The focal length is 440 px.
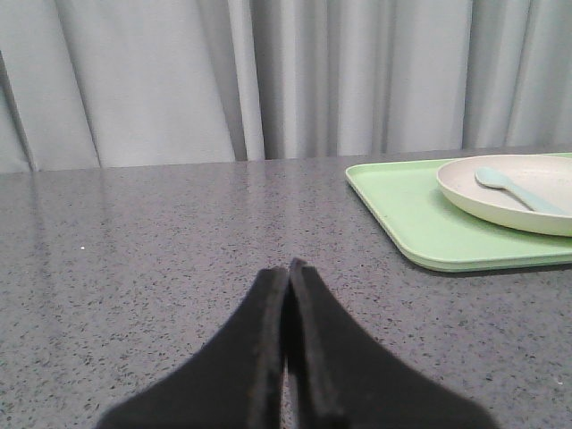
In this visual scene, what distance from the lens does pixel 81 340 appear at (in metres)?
0.266

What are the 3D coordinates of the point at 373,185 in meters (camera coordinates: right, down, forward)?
(0.103, -0.011, 0.522)

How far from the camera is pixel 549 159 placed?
516mm

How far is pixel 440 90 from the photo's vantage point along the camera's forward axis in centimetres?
65.8

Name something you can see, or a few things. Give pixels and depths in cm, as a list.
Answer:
- tray [402,215]: 42.9 cm

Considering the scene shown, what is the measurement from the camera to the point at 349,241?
38.1 cm

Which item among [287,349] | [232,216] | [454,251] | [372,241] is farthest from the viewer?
[232,216]

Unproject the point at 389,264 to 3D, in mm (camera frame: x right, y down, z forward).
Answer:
(79, 54, 339)

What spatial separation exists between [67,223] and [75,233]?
34 mm

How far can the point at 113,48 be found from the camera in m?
0.594

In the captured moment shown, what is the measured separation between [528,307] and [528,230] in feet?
0.336

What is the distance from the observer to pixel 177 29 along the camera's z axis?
59.0 centimetres

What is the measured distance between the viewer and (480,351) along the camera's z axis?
244mm

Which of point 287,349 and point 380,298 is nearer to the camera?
point 287,349

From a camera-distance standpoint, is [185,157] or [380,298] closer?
[380,298]

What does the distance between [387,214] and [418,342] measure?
191mm

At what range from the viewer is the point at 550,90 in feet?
2.216

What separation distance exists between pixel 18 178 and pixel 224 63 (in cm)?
32.8
